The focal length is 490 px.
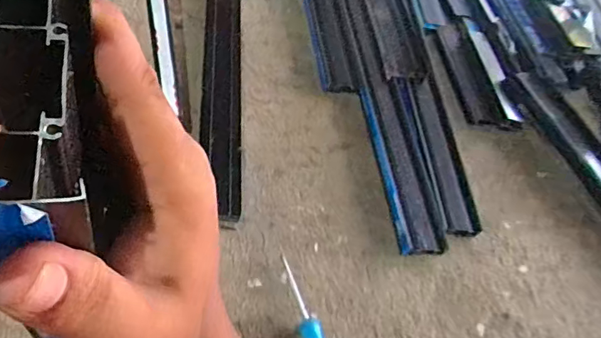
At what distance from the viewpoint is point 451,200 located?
2.686ft

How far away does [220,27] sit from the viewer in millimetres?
917

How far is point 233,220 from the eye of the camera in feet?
2.402

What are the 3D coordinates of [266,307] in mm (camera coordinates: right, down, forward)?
(-50, 191, 688)

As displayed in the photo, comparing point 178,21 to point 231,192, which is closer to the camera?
point 231,192

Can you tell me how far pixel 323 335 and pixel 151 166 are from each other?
1.827 feet

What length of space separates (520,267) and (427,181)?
0.188m

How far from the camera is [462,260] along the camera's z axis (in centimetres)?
79.8

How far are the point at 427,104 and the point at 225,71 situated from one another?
14.71 inches

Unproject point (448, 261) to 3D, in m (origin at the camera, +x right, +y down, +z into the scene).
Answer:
(0.218, 0.138, 0.787)

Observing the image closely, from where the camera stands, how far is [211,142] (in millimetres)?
781

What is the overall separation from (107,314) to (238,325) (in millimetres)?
559

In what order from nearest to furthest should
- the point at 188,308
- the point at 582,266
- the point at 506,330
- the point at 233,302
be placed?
the point at 188,308 → the point at 233,302 → the point at 506,330 → the point at 582,266

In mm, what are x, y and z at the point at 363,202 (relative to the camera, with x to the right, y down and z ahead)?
(96, 53, 810)

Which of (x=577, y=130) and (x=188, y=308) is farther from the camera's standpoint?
(x=577, y=130)

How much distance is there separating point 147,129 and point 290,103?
29.12 inches

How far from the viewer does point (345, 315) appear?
0.709 m

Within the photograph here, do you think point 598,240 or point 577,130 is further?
point 577,130

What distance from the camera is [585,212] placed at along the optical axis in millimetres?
883

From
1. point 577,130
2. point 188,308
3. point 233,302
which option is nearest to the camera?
point 188,308

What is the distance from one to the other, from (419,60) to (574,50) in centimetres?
35.5

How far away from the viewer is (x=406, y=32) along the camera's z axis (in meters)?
1.011

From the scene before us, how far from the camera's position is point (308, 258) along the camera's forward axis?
29.14 inches
